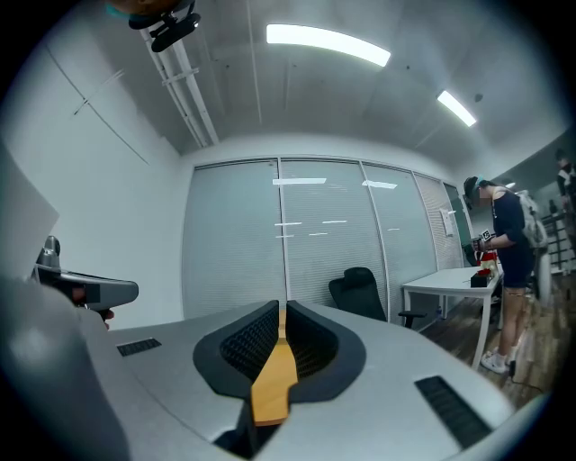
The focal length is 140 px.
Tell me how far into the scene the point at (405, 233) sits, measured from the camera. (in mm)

1355

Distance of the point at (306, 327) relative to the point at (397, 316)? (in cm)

185.4

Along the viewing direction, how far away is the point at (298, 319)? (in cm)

8.5

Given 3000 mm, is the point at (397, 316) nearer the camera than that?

Yes

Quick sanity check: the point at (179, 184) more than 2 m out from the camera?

No

